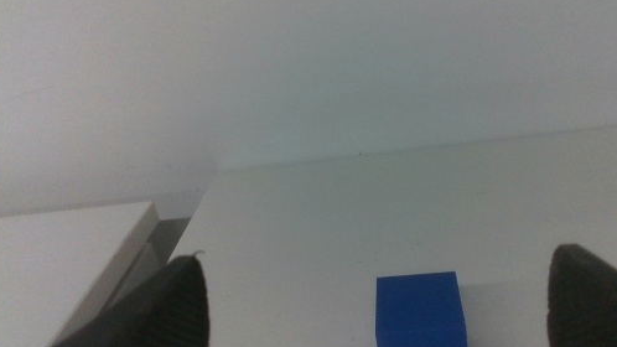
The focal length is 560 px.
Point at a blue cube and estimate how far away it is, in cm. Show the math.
Location: (421, 327)
Edge pixels: (375, 327), (464, 320)
Span in pixels = √((464 - 375)² + (327 - 320)²) = 89 px
Actual span ≈ 5.0 cm
Distance from the camera = focal length × actual span / span in pixels = 560 × 5.0 / 89 = 31.5 cm
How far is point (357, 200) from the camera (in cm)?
55.5
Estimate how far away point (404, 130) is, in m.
0.63
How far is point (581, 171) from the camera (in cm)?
54.4
